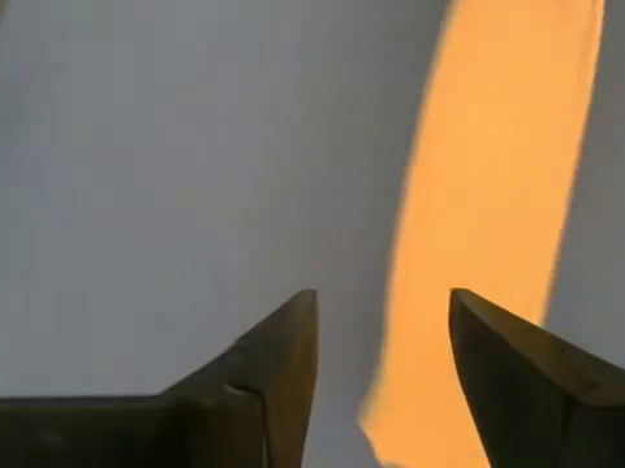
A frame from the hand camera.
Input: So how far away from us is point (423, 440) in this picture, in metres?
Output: 0.171 m
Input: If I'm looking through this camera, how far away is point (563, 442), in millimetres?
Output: 57 mm
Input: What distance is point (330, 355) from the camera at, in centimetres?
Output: 19.0 cm
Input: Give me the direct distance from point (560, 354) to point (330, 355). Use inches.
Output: 5.1 in
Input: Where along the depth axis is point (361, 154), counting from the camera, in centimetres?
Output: 19.9 cm
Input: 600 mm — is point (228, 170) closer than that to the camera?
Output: yep
